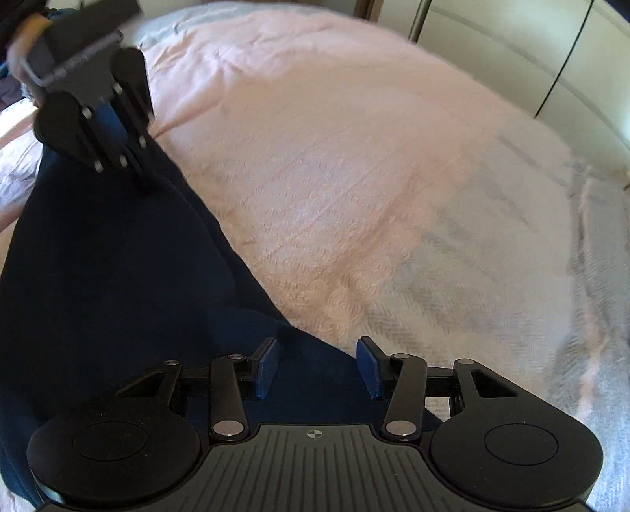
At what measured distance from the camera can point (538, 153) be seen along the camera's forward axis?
490mm

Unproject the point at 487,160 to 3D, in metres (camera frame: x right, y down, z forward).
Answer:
(0.310, -0.184, 0.409)

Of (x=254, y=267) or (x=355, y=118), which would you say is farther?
(x=355, y=118)

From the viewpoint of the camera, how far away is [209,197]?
0.276 m

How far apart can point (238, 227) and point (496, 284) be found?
0.275 meters

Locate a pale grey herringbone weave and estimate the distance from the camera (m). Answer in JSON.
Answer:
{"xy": [492, 256], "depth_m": 0.291}

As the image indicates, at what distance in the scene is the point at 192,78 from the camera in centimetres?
42.4

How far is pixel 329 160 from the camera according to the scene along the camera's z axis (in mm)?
332

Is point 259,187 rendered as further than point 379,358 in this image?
Yes

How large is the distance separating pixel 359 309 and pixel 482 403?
0.178 m

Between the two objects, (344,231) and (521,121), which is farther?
(521,121)

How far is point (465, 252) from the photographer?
0.946 ft

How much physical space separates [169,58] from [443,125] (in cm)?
59.8

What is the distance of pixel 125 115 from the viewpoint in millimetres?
218

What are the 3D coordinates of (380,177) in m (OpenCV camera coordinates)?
(0.088, -0.109, 0.330)

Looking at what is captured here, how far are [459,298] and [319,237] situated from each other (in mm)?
149

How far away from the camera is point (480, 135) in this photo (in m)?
0.464

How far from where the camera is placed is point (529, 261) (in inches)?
11.72
